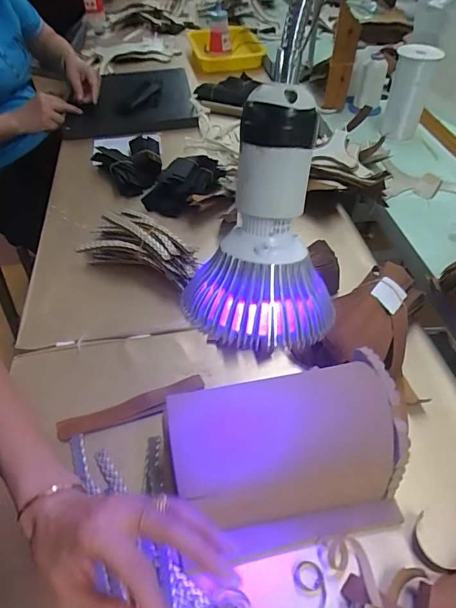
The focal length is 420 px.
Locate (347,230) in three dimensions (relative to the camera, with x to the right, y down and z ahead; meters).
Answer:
(0.195, -0.120, 0.683)

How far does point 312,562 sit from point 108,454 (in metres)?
0.223

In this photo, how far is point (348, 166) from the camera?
2.355ft

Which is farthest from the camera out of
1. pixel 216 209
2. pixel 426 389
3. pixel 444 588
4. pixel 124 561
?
pixel 216 209

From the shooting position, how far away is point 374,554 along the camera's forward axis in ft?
1.237

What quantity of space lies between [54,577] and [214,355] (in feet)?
0.971

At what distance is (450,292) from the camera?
51.4cm

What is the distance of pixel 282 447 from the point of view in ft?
1.170

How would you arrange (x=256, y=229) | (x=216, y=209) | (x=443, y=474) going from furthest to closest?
(x=216, y=209)
(x=443, y=474)
(x=256, y=229)

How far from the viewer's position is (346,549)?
0.380 meters

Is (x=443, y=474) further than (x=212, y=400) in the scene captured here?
Yes

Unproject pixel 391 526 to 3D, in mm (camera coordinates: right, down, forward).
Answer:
(153, 208, 390)

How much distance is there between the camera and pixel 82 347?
0.533m

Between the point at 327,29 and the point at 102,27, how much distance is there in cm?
68.1

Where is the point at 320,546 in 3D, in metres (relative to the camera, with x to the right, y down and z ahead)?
(0.084, 0.222, 0.382)

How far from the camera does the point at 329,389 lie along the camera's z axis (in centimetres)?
37.3

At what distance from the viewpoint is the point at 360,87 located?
0.862 m

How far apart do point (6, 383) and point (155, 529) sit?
220 millimetres

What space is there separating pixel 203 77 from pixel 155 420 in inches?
38.35

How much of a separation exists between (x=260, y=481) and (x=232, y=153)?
607 mm

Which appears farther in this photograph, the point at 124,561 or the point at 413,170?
the point at 413,170

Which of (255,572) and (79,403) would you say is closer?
(255,572)

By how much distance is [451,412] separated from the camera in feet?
1.518
